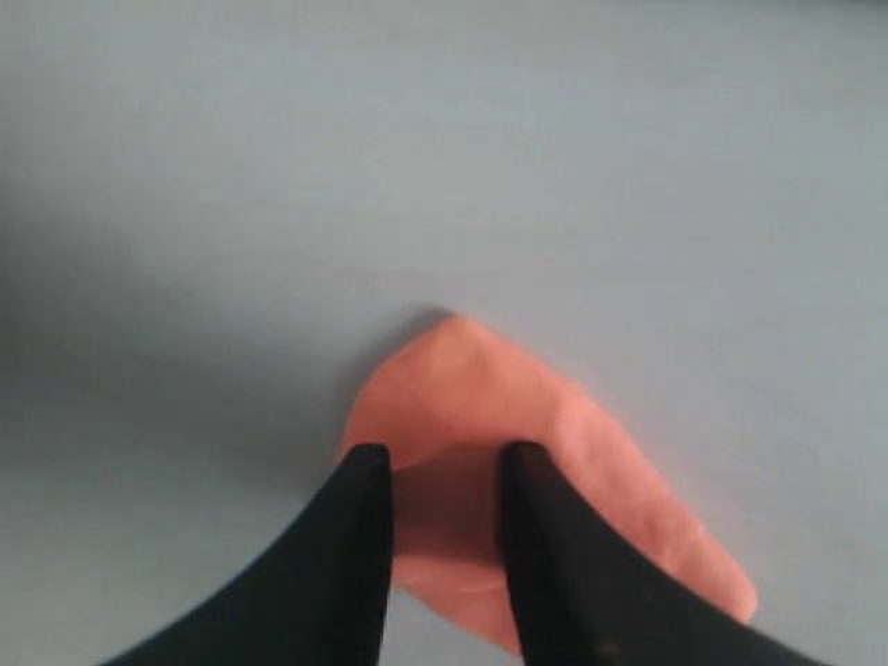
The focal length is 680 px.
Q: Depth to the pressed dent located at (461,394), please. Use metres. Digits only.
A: 0.11
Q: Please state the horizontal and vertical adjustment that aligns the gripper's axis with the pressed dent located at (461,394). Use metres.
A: right: 0.00, up: 0.02
